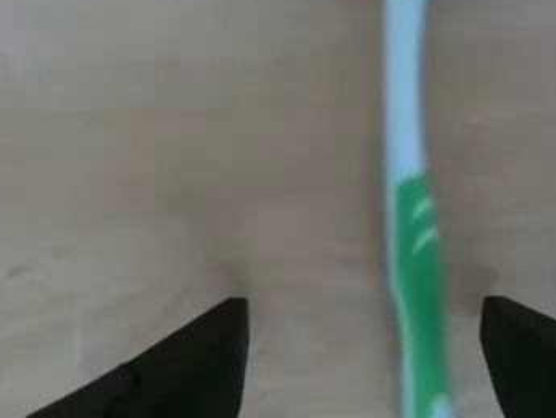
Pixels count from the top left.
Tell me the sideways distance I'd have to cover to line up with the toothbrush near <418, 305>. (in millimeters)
Right by 13 millimeters.
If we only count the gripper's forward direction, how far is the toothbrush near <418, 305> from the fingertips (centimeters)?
0.5 centimeters.
